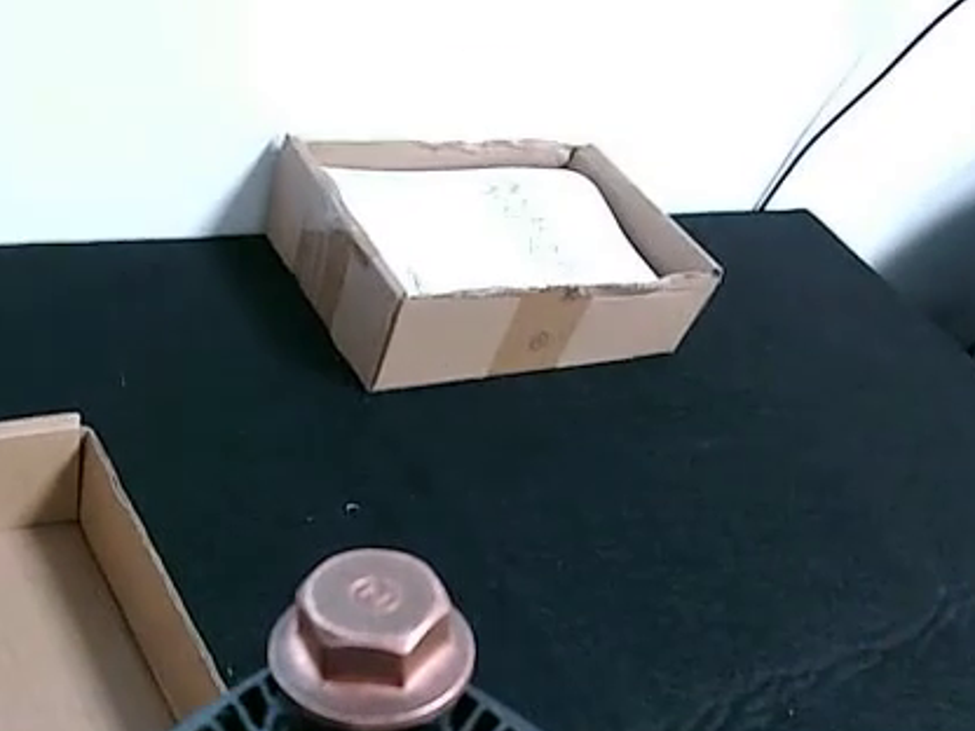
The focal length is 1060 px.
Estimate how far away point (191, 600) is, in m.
0.330
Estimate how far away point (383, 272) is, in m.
0.393
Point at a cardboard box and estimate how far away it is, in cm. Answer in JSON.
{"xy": [401, 338], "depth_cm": 40.3}
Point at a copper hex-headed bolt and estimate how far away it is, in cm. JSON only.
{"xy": [371, 652], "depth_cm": 10.8}
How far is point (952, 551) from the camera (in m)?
0.490
